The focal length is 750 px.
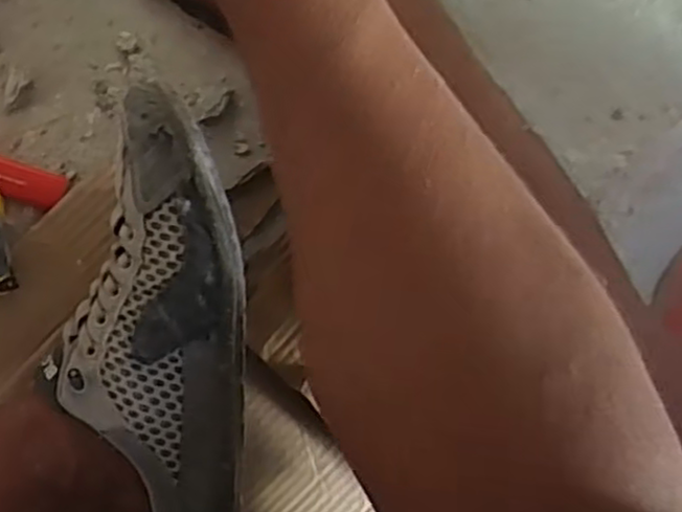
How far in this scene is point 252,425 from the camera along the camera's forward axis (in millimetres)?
475

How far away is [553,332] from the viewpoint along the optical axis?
0.819ft

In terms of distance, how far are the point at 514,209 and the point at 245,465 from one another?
28.4cm

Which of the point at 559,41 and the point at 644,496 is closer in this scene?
the point at 644,496

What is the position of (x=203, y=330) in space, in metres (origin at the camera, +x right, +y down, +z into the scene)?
(-0.072, 0.038, 0.383)

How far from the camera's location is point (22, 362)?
42.6 centimetres

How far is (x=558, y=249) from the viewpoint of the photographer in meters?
0.263

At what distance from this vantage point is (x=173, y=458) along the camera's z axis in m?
0.384

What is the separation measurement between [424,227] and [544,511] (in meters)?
0.091

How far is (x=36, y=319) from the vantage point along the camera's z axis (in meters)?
0.427

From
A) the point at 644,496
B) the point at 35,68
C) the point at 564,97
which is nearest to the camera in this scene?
the point at 644,496

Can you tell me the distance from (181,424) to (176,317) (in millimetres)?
58

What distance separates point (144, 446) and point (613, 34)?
0.400 metres

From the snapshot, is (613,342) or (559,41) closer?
(613,342)

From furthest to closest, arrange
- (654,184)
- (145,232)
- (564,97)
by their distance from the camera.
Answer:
1. (654,184)
2. (564,97)
3. (145,232)

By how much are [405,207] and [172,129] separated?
15.5cm

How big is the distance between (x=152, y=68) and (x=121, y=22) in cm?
3.6

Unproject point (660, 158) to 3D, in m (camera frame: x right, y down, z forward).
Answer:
(0.214, -0.070, 0.607)

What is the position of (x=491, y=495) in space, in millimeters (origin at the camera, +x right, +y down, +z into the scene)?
(42, 74, 252)

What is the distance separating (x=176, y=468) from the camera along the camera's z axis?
385 millimetres

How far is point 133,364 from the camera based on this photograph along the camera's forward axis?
0.375m

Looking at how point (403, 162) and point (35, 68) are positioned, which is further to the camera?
point (35, 68)

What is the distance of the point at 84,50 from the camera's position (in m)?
0.449
